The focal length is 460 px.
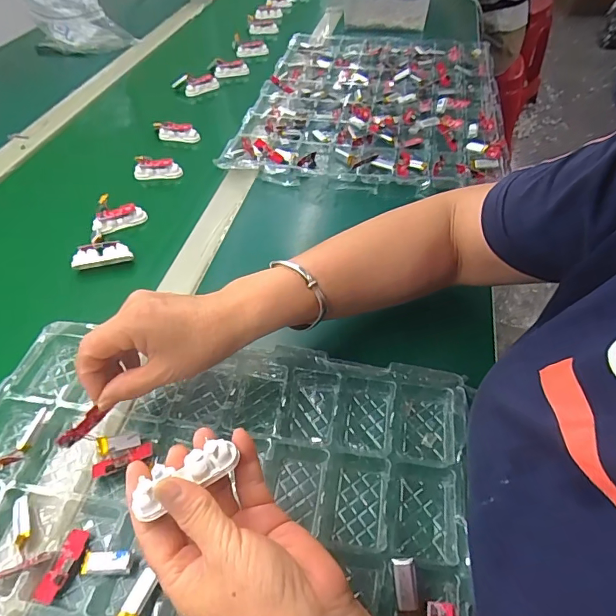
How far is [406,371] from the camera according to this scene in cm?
37.6

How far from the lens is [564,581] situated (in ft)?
0.69

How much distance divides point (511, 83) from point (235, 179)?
55.15 inches

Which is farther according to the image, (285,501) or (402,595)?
(285,501)

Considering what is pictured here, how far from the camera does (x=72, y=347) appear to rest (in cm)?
40.8

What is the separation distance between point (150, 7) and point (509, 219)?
1.31m

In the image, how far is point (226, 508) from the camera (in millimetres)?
280

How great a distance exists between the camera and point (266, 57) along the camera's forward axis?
0.92 metres

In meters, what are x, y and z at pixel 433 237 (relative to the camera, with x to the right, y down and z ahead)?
(0.104, -0.059, 0.379)

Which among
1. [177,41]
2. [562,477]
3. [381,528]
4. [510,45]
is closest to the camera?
[562,477]

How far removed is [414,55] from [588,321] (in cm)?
74.9

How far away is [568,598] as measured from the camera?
205 millimetres

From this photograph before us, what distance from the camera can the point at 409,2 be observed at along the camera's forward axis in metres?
1.02

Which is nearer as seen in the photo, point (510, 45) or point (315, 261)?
point (315, 261)

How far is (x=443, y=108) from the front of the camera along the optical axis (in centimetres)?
71.2

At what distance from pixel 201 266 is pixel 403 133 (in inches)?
14.60

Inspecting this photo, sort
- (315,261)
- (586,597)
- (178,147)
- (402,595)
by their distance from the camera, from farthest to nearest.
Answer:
(178,147)
(315,261)
(402,595)
(586,597)

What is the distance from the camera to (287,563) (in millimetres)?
227

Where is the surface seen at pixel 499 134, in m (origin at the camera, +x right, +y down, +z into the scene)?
(0.272, -0.247, 0.648)

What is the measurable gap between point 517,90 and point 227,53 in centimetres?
102.3

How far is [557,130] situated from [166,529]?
256.9cm

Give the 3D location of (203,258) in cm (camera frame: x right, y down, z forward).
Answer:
(-11.4, -5.5, 49.9)

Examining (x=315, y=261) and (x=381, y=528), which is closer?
(x=381, y=528)
